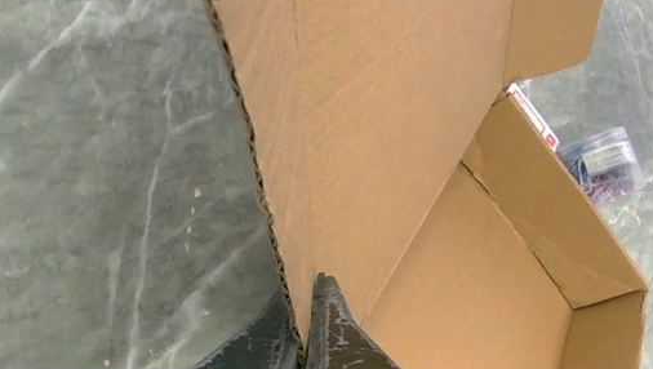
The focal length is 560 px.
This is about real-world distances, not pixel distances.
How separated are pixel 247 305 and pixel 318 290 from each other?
0.584ft

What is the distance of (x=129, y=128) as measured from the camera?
0.949 ft

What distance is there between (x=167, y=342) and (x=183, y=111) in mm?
124

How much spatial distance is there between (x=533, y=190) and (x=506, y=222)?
3.5 centimetres

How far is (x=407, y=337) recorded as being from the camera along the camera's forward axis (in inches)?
12.48

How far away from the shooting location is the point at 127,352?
255 millimetres

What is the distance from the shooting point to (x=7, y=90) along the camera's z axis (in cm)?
26.3

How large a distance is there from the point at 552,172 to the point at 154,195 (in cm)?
25.6

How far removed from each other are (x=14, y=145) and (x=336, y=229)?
0.17 m

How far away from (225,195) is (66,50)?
10.7 cm

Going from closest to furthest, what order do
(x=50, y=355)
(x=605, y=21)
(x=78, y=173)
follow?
(x=50, y=355) → (x=78, y=173) → (x=605, y=21)

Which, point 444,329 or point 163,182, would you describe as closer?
point 163,182

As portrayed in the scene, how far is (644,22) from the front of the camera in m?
0.67

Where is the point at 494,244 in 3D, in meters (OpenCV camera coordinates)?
(0.120, 0.043, 0.392)

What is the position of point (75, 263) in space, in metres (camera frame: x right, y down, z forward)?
(-0.115, 0.037, 0.255)

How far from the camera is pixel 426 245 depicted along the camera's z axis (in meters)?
0.35

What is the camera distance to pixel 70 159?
10.59 inches

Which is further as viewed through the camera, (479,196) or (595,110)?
(595,110)

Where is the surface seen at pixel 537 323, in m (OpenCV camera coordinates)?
(0.150, 0.099, 0.387)

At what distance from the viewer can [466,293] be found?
358 mm

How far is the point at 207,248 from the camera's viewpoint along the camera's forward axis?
0.957ft

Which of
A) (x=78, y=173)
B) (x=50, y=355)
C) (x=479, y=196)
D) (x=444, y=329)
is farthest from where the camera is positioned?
(x=479, y=196)

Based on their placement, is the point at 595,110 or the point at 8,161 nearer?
the point at 8,161
